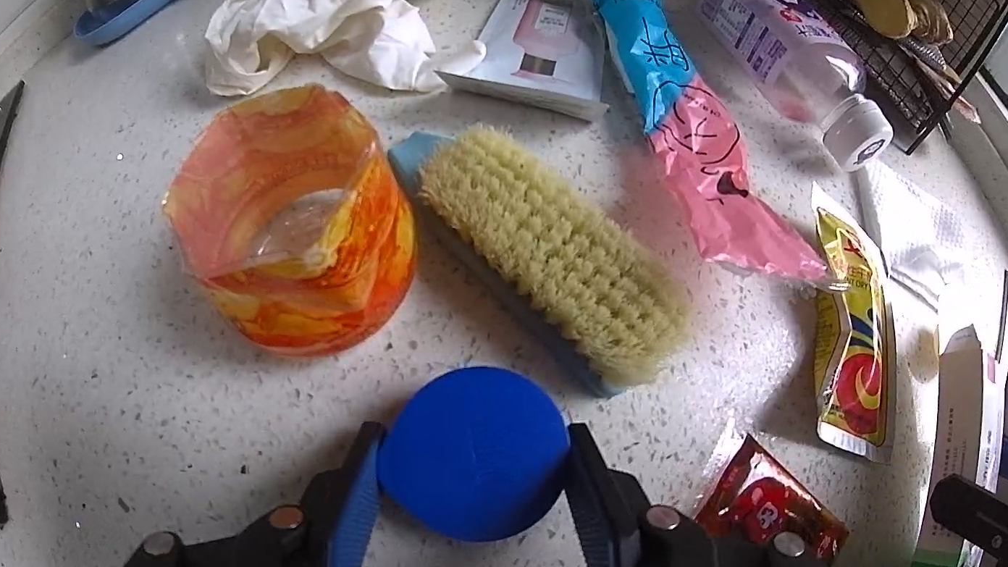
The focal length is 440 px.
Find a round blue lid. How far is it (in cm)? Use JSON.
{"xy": [472, 451], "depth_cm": 9.9}
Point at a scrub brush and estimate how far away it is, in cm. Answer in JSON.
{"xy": [540, 259], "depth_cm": 11.1}
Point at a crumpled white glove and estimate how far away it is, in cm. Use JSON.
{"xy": [334, 11], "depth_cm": 13.8}
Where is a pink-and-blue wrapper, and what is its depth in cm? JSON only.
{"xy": [681, 121], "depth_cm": 14.6}
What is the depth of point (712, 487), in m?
0.114
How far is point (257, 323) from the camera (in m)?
0.097
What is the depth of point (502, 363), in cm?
12.8
